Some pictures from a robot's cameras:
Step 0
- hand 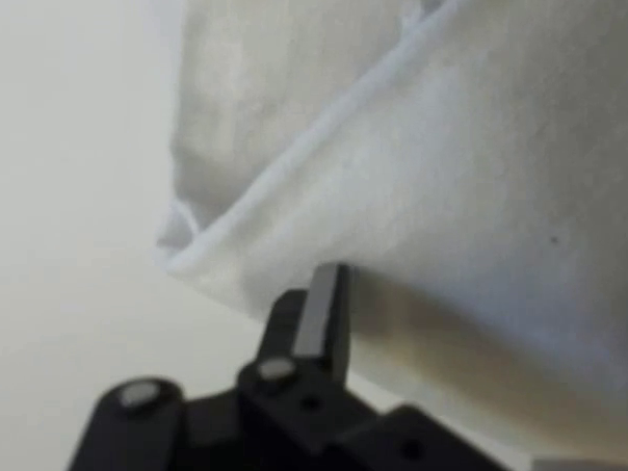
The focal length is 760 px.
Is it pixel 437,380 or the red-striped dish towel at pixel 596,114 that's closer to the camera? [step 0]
That's the red-striped dish towel at pixel 596,114.
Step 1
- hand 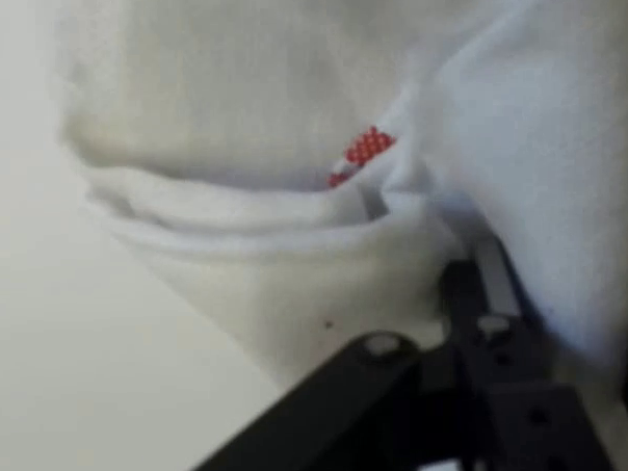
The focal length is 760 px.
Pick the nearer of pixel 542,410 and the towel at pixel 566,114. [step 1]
That would be pixel 542,410.
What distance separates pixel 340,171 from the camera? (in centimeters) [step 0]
I'd say 15.9 cm.
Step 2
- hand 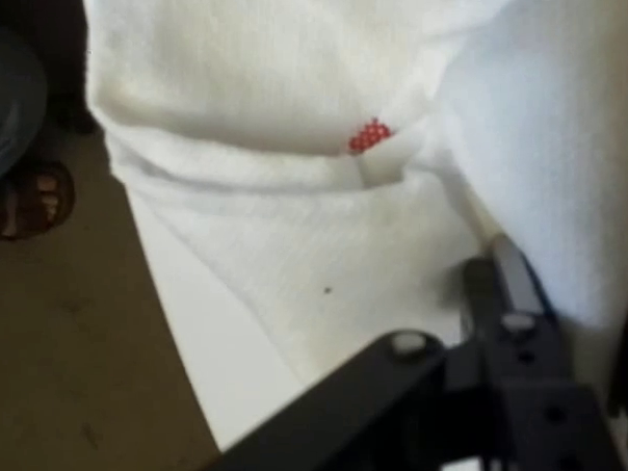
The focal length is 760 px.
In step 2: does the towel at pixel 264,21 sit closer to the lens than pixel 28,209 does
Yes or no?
yes
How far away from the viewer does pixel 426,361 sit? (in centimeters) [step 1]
Pixel 426,361 sits about 12.2 cm away.
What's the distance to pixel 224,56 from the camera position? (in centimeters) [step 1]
16.4 cm.
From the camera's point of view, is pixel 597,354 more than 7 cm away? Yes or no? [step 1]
yes
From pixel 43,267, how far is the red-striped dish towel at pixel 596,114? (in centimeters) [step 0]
Roughly 17.1 cm in a straight line.
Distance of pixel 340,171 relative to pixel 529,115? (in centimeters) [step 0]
4.1 cm or so.
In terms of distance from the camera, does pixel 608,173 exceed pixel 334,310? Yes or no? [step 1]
no
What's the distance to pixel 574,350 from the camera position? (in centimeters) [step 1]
Roughly 13.7 cm from the viewpoint.
